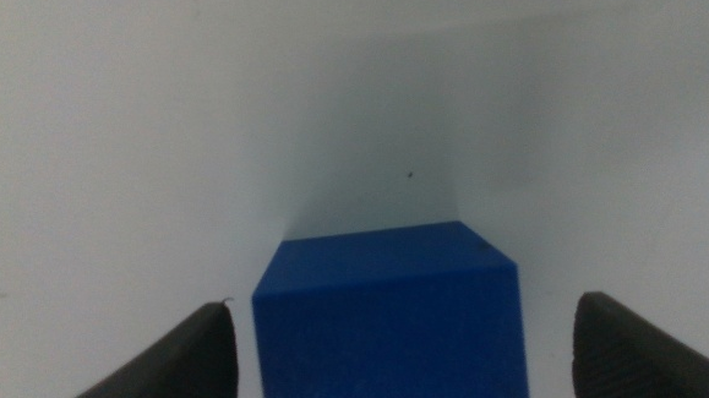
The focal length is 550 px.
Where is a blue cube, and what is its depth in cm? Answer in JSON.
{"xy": [387, 311], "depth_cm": 11.7}
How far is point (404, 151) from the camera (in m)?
0.157
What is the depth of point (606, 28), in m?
0.158
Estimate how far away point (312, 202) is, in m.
0.155
